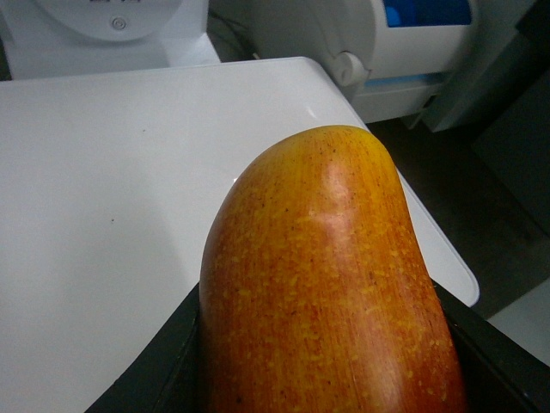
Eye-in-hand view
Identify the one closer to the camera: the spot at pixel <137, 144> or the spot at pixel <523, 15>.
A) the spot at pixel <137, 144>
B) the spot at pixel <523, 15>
A)
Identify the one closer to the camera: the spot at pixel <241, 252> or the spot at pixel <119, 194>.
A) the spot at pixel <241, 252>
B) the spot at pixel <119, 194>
A)
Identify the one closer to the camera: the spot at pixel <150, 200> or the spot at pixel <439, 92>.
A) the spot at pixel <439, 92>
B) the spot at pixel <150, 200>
B)
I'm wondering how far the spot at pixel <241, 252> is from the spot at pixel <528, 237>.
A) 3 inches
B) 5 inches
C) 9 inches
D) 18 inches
D)
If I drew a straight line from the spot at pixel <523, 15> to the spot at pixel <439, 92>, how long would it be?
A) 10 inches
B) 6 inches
B)
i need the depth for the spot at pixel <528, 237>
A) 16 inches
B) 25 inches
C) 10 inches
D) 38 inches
A)
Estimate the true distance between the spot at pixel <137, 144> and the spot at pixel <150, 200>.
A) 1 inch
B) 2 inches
B)
